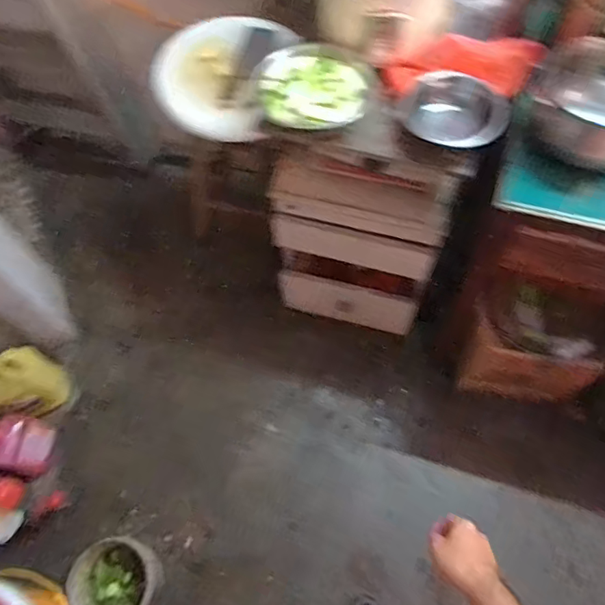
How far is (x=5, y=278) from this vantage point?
55.84 inches

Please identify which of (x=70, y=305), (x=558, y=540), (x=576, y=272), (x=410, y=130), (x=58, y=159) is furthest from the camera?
(x=58, y=159)

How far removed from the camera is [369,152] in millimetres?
1058

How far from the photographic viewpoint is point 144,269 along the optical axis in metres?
1.833

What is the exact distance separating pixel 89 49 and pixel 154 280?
81.8cm

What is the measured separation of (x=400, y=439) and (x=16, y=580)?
1086mm

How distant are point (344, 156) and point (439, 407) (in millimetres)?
829

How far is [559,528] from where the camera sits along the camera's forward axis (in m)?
1.440

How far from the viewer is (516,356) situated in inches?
54.91

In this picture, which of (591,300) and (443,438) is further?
(443,438)

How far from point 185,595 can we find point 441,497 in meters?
0.779

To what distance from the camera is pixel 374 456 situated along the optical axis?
1.476m

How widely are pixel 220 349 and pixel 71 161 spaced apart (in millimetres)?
995

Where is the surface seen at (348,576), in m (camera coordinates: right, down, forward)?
(0.124, 0.747, 1.352)

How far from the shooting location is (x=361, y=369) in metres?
1.622

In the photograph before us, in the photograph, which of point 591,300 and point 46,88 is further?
point 46,88

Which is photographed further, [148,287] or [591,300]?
[148,287]

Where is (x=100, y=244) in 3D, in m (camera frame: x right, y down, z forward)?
(-0.762, -0.218, 1.893)

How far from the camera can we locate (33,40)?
5.560 ft

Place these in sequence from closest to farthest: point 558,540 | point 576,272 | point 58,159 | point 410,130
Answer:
point 410,130
point 576,272
point 558,540
point 58,159

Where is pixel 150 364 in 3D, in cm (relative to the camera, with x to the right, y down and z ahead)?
(-53.3, 21.8, 174.8)

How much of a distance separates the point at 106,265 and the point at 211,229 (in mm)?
414

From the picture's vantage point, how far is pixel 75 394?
1652 millimetres
